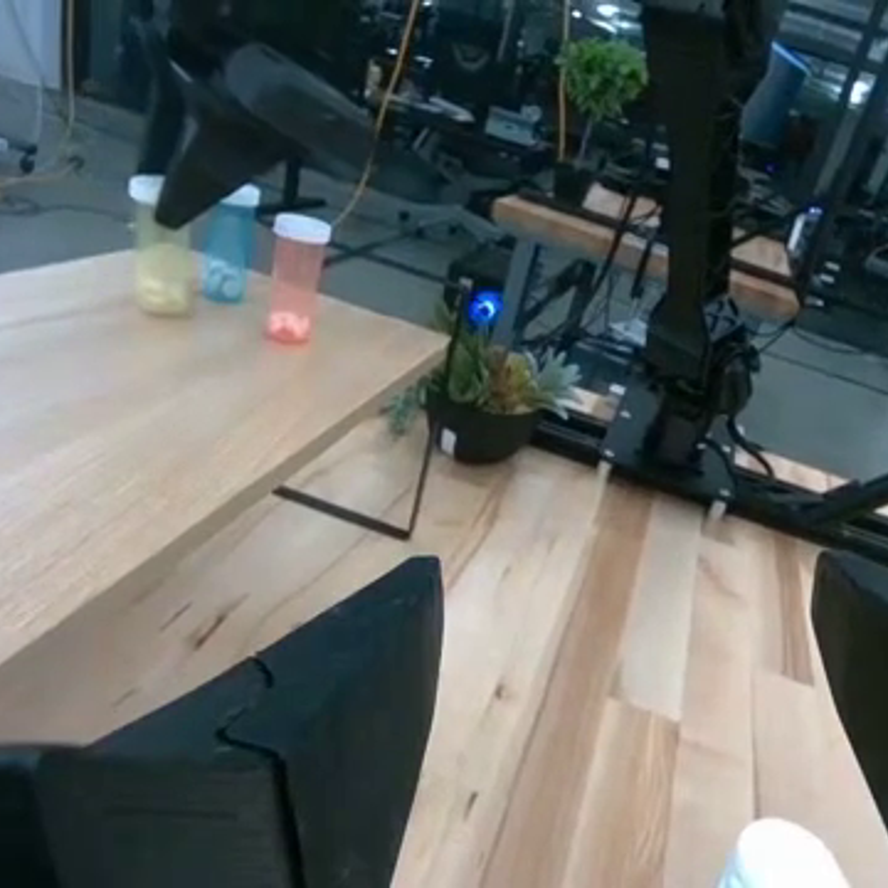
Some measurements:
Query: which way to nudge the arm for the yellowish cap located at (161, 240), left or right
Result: Left
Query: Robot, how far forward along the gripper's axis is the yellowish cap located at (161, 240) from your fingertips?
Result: 30.1 centimetres
